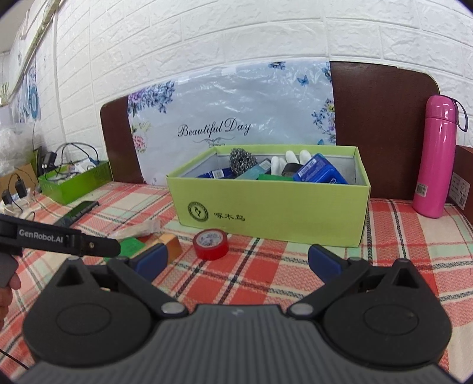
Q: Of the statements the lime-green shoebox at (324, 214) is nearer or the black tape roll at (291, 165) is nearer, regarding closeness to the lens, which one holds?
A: The lime-green shoebox is nearer.
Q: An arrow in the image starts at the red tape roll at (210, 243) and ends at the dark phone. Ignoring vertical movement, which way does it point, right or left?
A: Left.
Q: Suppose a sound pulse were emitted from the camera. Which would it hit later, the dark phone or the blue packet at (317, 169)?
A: The dark phone.
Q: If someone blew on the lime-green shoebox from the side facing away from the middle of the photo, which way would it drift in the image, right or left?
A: Left.
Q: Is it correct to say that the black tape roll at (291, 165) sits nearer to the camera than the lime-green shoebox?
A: No.
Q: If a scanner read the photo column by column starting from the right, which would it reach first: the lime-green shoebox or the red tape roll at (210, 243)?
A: The lime-green shoebox.
